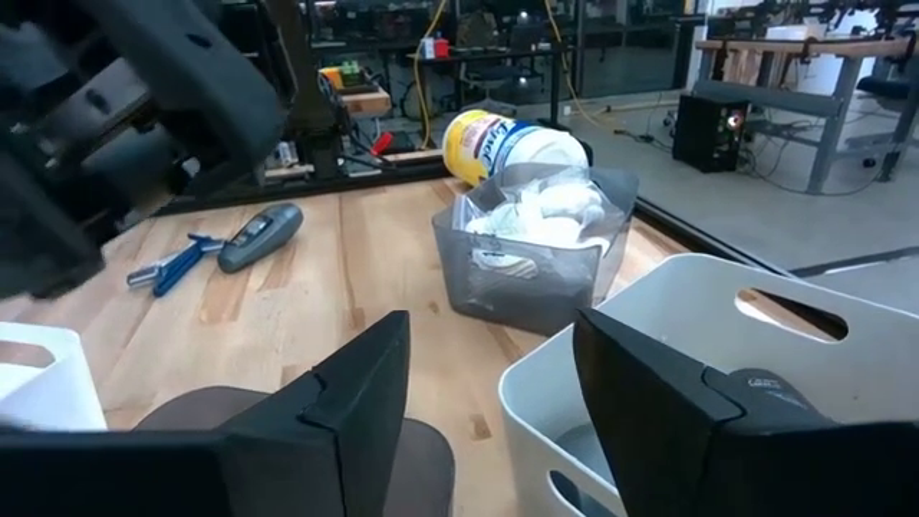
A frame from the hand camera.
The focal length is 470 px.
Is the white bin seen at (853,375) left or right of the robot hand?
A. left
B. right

B

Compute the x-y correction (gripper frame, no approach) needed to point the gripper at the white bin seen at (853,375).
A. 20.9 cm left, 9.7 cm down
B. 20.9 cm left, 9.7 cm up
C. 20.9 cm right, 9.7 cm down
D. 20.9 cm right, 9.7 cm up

C

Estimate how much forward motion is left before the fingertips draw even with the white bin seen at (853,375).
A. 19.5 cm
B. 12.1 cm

B

